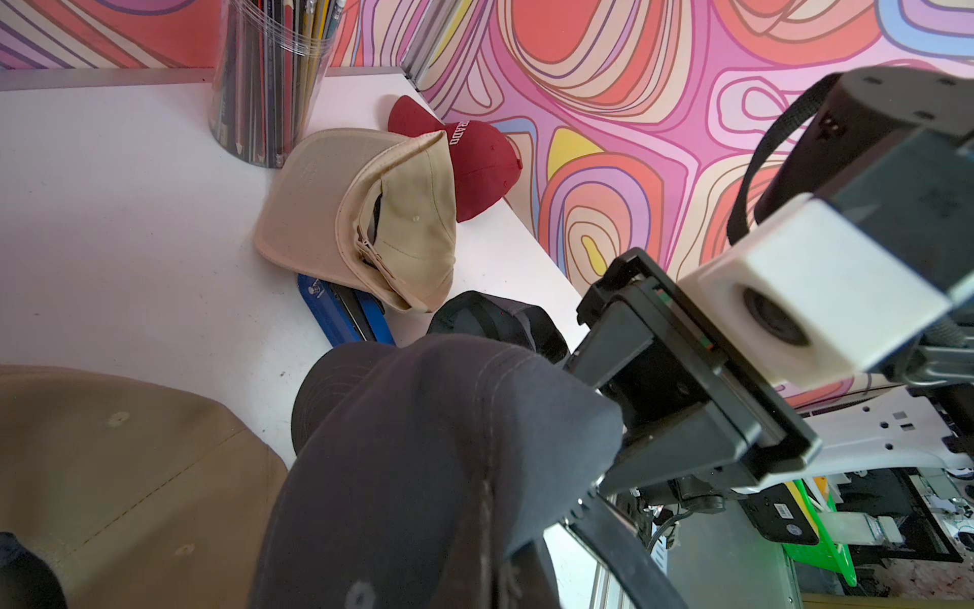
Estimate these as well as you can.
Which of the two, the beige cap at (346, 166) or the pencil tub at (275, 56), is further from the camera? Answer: The beige cap
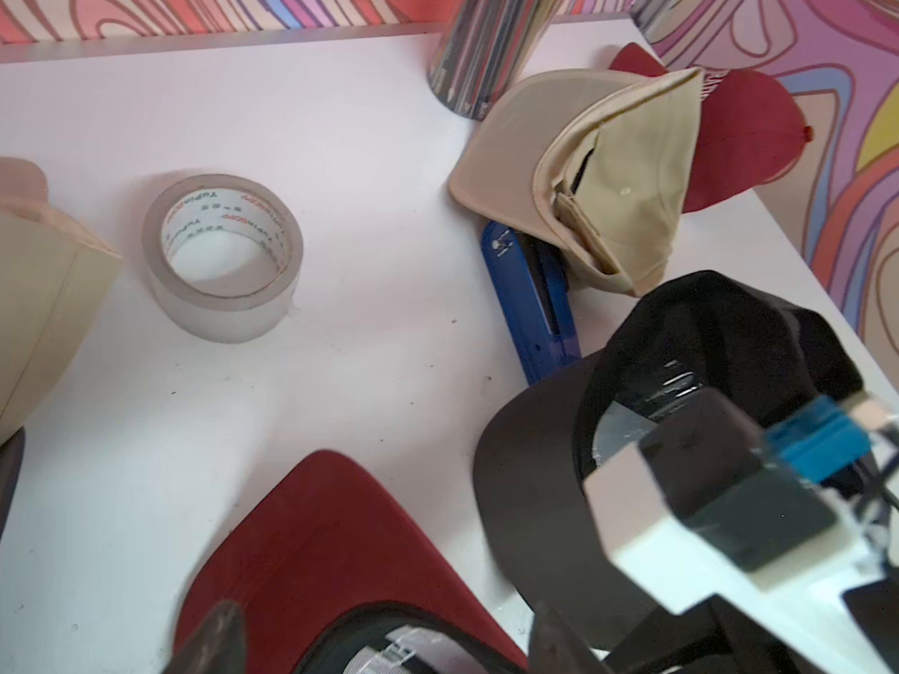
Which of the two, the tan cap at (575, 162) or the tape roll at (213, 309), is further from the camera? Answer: The tan cap
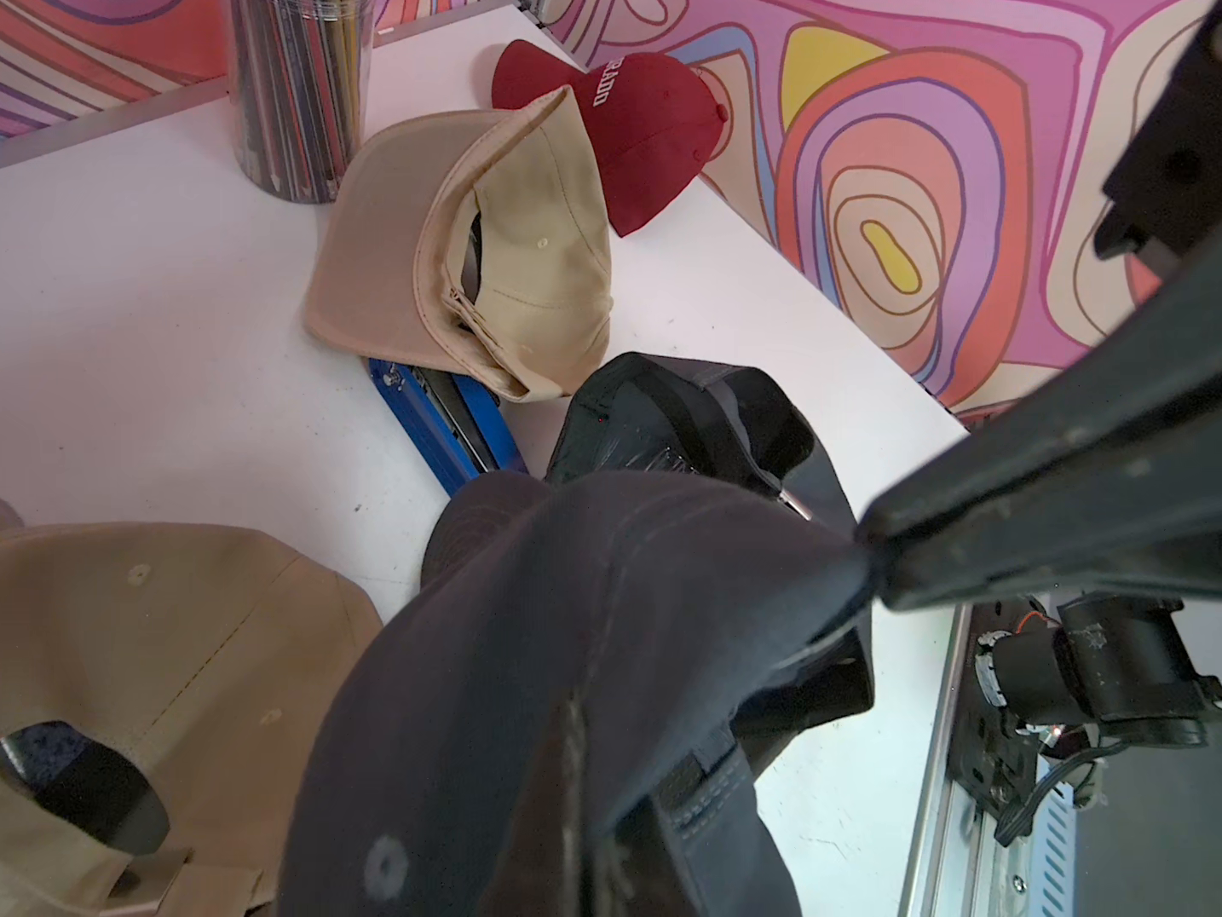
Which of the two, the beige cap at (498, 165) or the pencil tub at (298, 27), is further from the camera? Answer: The beige cap
